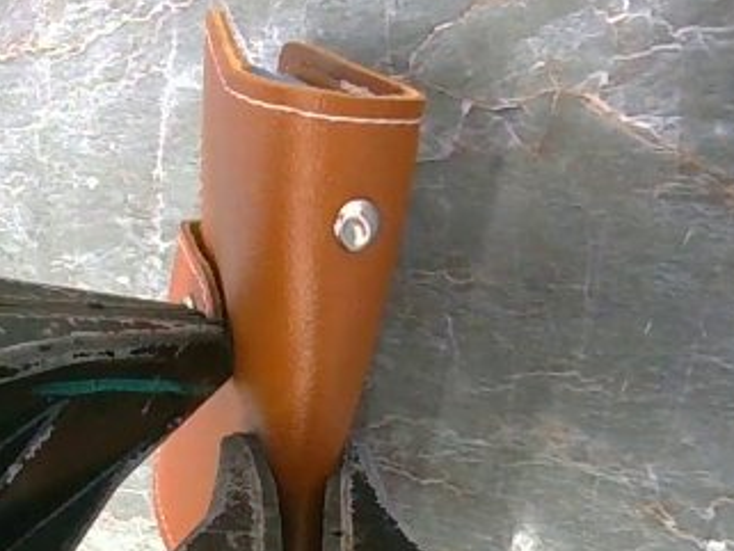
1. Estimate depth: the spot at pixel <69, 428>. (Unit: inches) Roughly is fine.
5 inches
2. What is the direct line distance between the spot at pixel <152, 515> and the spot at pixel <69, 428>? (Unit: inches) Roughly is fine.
4 inches
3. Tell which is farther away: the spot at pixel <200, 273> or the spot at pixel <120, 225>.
the spot at pixel <120, 225>
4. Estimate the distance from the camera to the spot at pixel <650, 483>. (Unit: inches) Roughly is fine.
6 inches
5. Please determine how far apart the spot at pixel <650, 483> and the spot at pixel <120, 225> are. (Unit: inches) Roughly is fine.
5 inches
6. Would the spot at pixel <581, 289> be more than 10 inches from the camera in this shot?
no
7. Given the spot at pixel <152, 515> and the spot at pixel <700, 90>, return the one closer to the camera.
the spot at pixel <700, 90>
